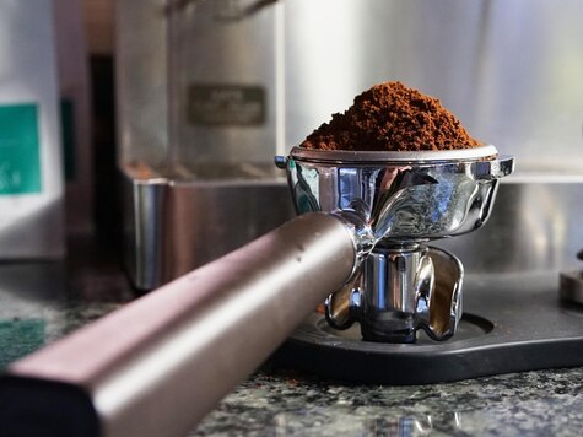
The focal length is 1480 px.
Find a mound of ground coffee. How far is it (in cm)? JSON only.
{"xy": [392, 124], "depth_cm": 48.3}
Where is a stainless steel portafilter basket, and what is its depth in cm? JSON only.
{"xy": [399, 230], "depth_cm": 47.9}
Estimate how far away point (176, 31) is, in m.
0.712
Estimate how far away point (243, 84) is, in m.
0.725
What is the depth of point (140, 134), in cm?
71.5
